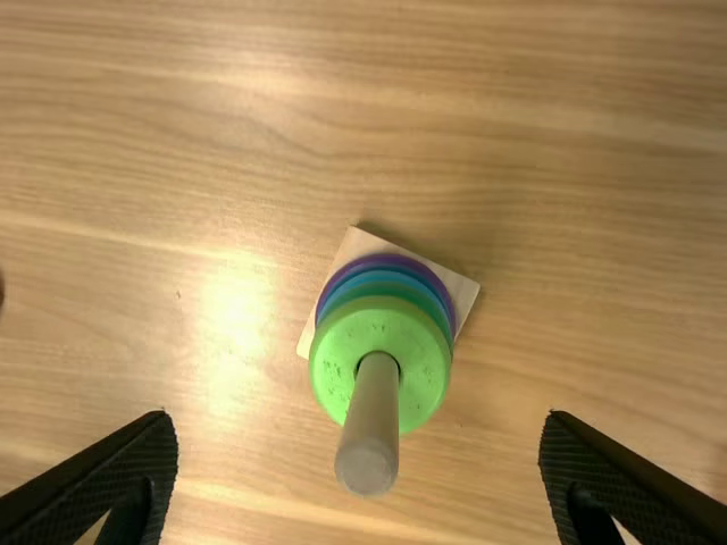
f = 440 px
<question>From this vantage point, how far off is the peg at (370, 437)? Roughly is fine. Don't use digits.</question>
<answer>nine centimetres</answer>
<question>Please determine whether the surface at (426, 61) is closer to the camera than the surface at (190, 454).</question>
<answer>yep</answer>
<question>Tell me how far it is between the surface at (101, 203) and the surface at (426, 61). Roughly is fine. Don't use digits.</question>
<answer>twenty-two centimetres</answer>
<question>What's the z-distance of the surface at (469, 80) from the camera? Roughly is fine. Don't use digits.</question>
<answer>twenty-six centimetres</answer>
